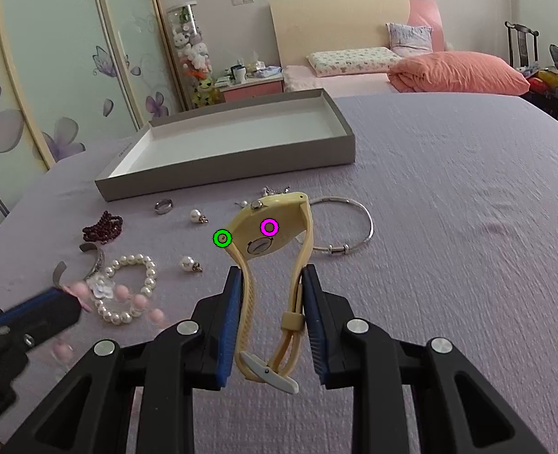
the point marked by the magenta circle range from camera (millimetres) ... 132
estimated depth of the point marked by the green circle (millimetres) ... 131
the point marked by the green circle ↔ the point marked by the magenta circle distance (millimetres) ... 23
